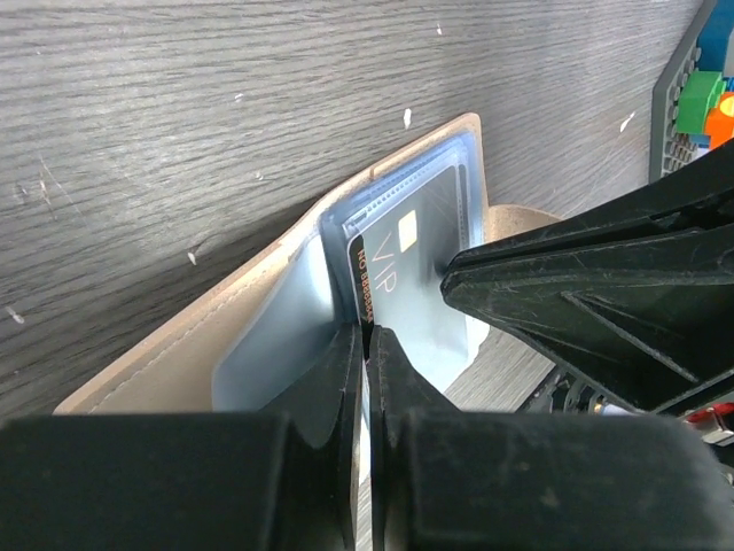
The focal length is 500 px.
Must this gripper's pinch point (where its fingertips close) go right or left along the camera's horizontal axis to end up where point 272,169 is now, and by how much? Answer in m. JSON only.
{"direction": "left", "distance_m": 0.021}

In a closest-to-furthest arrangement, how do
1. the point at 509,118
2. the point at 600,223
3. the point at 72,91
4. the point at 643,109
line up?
the point at 72,91, the point at 600,223, the point at 509,118, the point at 643,109

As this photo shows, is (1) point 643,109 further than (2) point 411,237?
Yes

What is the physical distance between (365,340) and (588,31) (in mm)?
201

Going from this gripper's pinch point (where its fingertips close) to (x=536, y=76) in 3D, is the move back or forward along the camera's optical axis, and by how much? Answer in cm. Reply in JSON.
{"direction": "forward", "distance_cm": 6.1}

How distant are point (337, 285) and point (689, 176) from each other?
0.108 meters

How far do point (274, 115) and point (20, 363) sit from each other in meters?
0.073

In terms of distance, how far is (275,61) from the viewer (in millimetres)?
114

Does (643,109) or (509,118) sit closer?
(509,118)

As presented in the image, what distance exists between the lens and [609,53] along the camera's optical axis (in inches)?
10.54

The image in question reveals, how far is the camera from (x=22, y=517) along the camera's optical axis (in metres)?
0.030

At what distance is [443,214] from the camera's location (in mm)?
169

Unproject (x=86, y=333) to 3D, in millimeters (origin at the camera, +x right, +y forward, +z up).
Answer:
(-55, 97, -11)

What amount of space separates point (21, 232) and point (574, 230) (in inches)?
5.50

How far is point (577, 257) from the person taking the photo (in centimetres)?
14.5

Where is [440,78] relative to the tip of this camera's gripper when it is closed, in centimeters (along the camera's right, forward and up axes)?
(2.6, 1.2, 8.3)

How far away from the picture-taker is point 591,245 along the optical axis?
150 mm

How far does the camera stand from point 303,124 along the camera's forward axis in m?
0.125

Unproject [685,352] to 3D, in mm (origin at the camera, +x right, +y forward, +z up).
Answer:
(97, 150, -24)

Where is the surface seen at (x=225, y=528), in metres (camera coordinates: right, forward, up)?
(-0.010, 0.033, -0.017)

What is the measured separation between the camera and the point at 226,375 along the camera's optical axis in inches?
4.79

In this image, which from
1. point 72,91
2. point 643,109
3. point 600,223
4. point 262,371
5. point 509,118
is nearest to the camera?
point 72,91

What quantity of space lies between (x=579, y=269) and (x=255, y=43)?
4.10 inches

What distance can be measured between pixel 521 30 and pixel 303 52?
11.3cm

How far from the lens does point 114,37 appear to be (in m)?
0.088

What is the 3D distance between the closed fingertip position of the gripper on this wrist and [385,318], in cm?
1.1

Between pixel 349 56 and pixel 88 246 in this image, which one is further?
pixel 349 56
